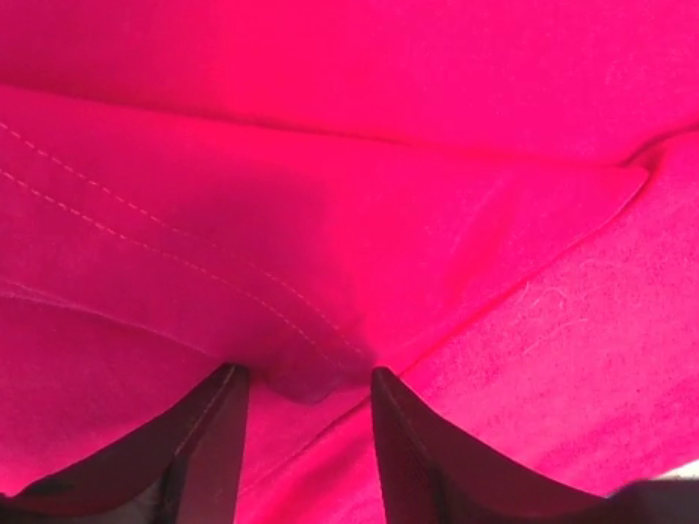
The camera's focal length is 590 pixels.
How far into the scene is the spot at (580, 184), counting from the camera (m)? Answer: Approximately 0.136 m.
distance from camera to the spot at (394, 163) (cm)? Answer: Depth: 12.2 cm.
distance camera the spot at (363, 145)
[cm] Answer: Approximately 11.8 cm.
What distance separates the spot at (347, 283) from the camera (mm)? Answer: 132 mm, roughly.
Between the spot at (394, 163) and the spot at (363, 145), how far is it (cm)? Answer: 0.8 cm or so.
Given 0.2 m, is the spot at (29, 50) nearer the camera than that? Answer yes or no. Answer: Yes.
